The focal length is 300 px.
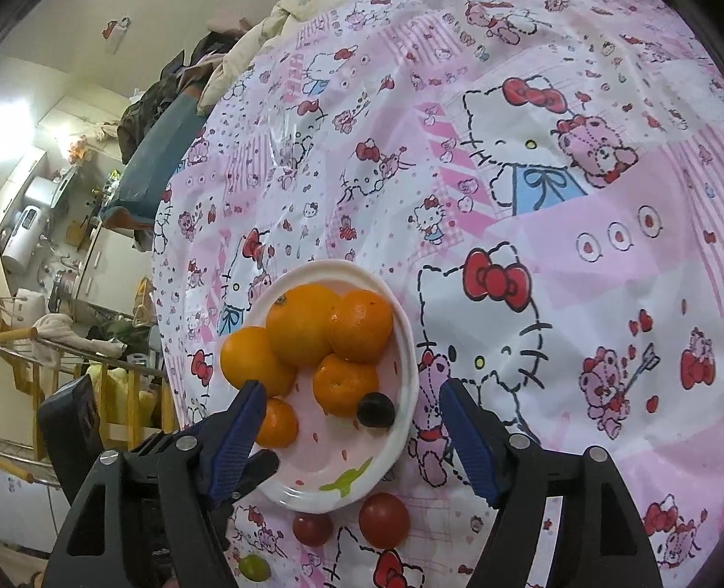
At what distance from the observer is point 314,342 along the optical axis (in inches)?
7.64

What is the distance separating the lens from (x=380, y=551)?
145mm

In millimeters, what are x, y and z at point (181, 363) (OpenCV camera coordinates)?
(-299, 111, 413)

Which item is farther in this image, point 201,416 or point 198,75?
point 198,75

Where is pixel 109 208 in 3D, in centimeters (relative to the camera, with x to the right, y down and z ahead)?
(-44.1, -15.9, 36.2)

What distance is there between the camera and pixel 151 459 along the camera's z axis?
2.39 inches

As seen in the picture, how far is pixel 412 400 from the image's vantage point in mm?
154

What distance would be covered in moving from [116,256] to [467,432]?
8.953 ft

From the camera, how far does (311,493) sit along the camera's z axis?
176 millimetres

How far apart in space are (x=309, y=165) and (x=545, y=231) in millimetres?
245

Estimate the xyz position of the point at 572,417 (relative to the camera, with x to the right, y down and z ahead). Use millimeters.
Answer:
(108, 60, 112)

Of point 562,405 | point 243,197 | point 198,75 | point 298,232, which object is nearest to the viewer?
point 562,405

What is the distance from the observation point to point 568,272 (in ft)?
0.420

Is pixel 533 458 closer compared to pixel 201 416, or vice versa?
pixel 533 458

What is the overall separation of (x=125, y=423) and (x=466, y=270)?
1.930 metres

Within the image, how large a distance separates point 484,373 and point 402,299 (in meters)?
0.074

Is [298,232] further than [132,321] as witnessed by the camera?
No

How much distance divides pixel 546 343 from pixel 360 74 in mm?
345

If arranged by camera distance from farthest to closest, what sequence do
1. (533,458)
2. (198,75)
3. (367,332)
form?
(198,75), (367,332), (533,458)

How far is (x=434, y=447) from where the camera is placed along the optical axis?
6.00 inches

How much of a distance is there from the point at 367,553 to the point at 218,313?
305 mm

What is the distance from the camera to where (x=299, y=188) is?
0.290 meters

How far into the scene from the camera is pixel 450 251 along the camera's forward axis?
180 millimetres
